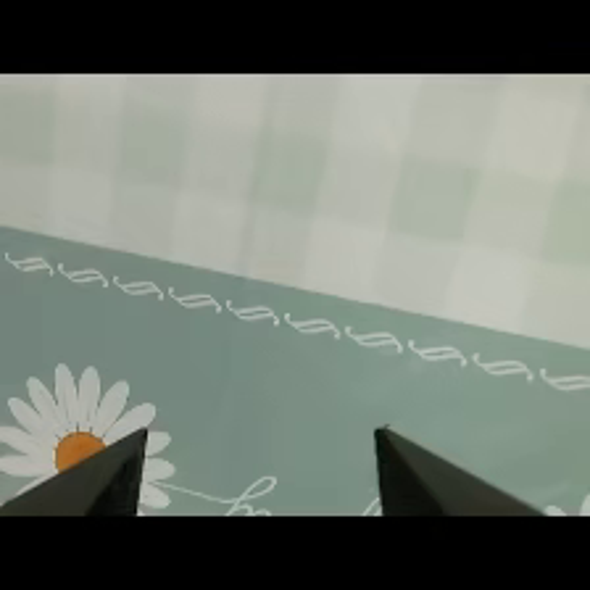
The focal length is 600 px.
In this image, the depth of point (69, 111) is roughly 35 centimetres.
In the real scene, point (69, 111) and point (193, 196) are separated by 9 centimetres, point to point.
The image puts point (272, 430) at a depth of 36 centimetres.
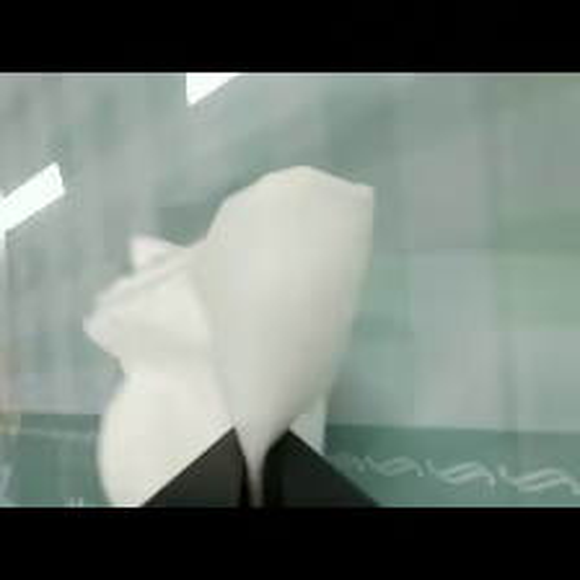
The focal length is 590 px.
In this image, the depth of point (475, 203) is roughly 23 centimetres.
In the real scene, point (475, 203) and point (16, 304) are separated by 51 centimetres, point to point.
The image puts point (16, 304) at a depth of 62 centimetres.
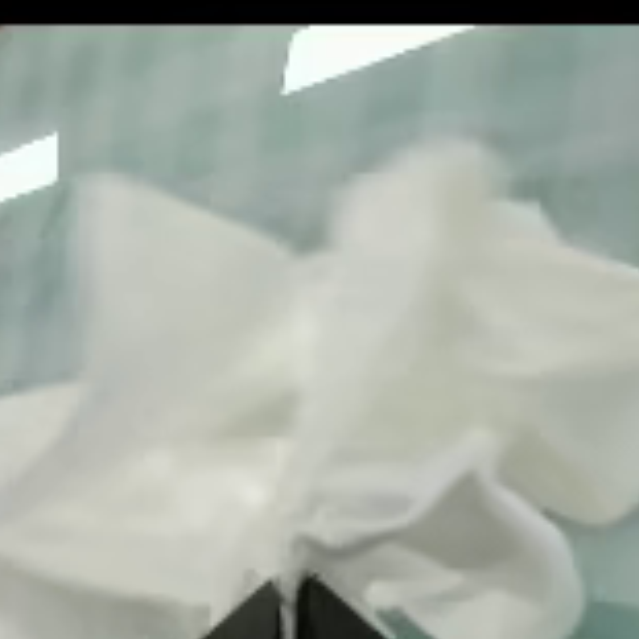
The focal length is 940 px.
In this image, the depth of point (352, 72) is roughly 50 centimetres.
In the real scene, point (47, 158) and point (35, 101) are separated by 7 centimetres, point to point.
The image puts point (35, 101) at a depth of 76 centimetres.
